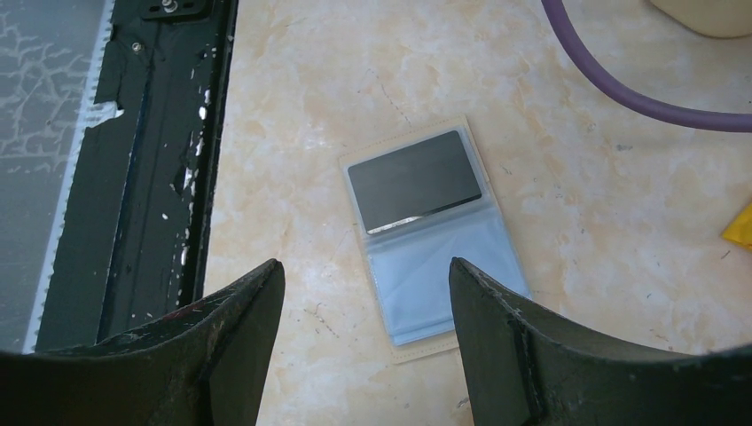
Along the approach axis only, how far from the fingertips to the dark grey card at (416, 181) (metres)?
0.116m
You're trying to reach the dark grey card at (416, 181). Move left or right?
Right
